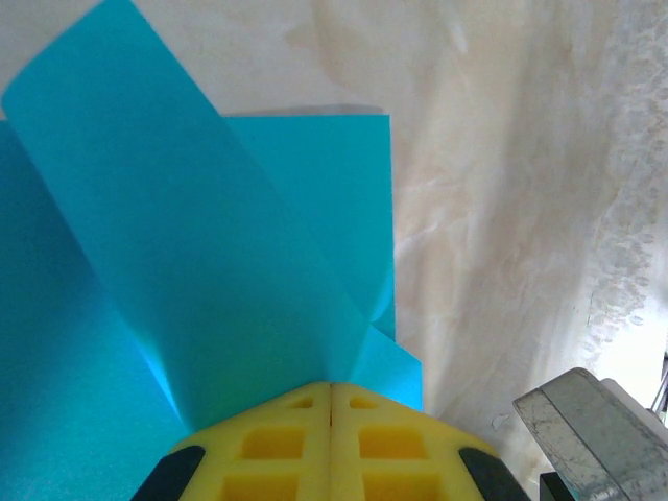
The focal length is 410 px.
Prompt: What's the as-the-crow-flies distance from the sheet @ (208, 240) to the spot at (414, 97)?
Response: 6.6 centimetres

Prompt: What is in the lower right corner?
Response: It is a blocky object with a worn grey metallic top and a black side.

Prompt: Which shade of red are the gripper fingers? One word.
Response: Yellow

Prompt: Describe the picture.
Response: Yellow gripper fingers are at a folded-over piece of teal paper on a pale, marble-patterned surface.

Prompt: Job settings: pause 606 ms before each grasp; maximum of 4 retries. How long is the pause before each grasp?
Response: 606 ms

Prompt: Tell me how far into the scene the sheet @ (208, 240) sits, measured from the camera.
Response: 6.9 centimetres

